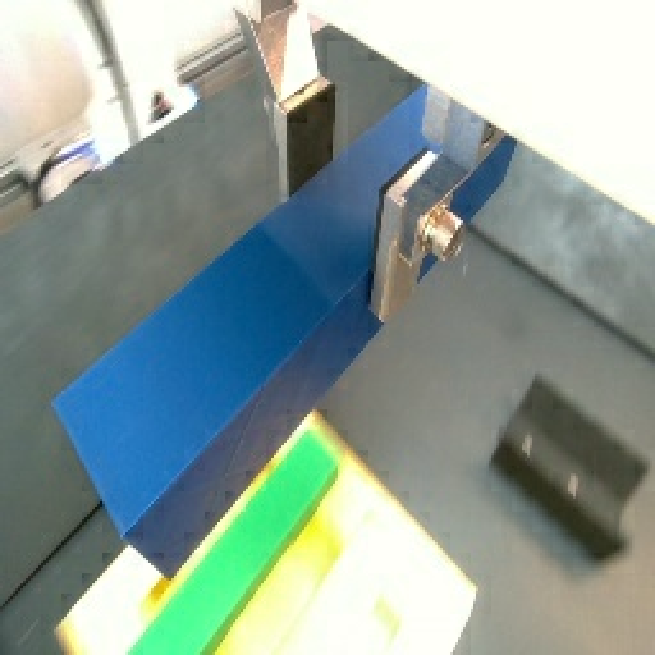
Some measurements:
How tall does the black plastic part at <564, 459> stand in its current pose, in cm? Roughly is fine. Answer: 5 cm.
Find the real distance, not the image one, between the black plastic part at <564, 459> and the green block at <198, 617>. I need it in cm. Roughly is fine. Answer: 38 cm.
